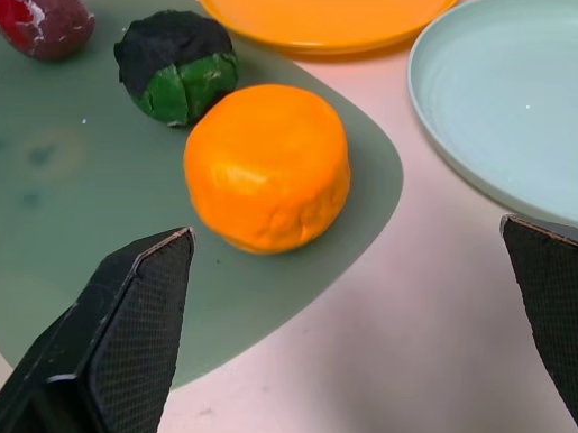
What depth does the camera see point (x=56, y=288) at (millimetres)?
I'd estimate 197 mm.
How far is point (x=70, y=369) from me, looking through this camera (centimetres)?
It's about 5.6 cm away.
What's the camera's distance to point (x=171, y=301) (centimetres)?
Maybe 8.6 cm.
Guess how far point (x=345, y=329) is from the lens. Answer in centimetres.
Somewhere near 17.6 cm.
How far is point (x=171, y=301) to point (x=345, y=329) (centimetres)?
Just about 10.4 cm.
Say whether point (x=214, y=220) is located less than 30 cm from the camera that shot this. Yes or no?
yes
